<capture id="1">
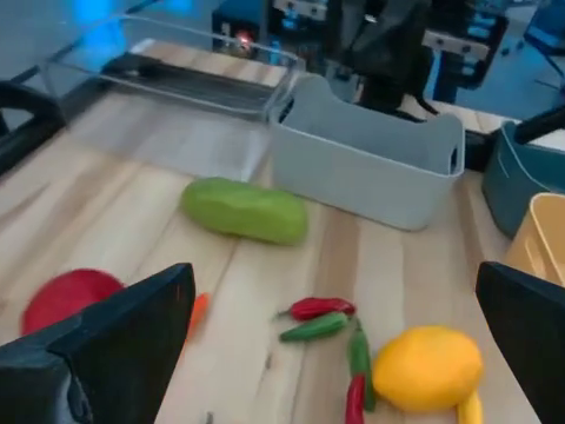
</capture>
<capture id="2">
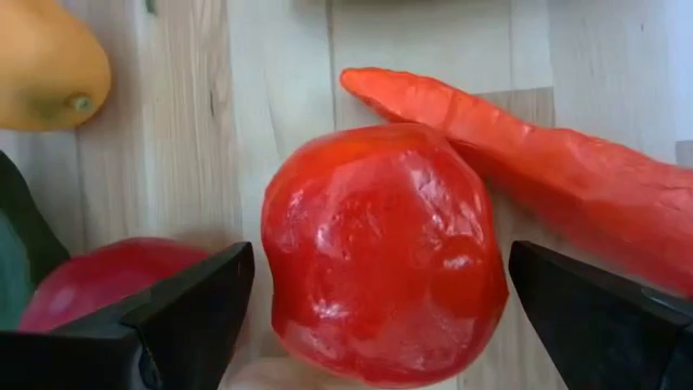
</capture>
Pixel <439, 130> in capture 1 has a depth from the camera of 42.7 centimeters.
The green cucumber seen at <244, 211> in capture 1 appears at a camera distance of 34.0 centimeters.
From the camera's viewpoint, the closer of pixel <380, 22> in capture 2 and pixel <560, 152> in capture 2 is pixel <560, 152> in capture 2.
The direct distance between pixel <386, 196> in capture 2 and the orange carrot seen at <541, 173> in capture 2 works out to 6.3 centimeters.
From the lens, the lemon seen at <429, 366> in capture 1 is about 23.9 centimeters away.
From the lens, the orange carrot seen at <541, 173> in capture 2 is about 12.0 centimeters away.
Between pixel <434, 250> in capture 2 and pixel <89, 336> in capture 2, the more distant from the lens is pixel <434, 250> in capture 2.
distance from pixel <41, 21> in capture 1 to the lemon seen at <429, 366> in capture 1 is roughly 326.2 centimeters
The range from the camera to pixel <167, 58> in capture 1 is 61.6 centimeters.
